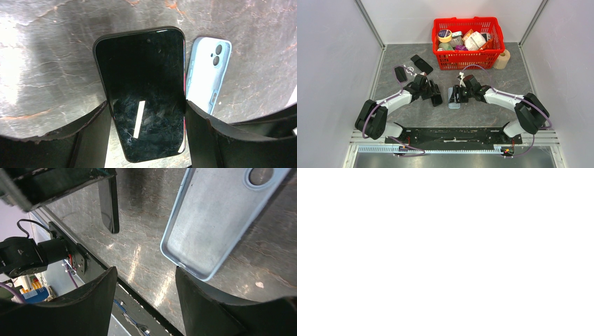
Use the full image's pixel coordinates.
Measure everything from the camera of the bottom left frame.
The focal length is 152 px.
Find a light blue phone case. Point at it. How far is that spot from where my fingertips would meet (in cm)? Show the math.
Where the fingertips would meet: at (145, 270), depth ≈ 14.9 cm
Light blue phone case: at (217, 220), depth ≈ 15.6 cm
Ahead = object depth - fingertip depth = 15.6 - 14.9 = 0.7 cm
Right of the fingertips ≈ 7.4 cm
Down from the fingertips ≈ -5.1 cm
Total distance = √(ahead² + right² + down²) = √(0.7² + 7.4² + (-5.1)²) = 9.0 cm
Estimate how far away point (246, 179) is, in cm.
12.9
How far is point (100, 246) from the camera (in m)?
0.325
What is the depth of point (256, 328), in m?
0.045
